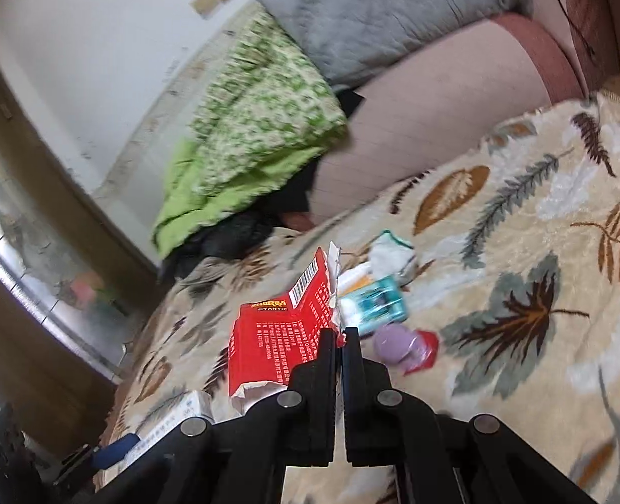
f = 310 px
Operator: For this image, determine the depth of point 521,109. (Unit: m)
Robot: Approximately 0.460 m.
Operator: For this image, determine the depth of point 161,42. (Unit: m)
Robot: Approximately 0.795 m.
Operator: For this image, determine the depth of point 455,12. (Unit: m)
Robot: Approximately 0.482 m.
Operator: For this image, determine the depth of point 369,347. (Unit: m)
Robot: Approximately 0.352 m.
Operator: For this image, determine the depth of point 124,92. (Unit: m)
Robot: Approximately 0.932 m.
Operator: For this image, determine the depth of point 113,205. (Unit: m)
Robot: Approximately 1.266 m.
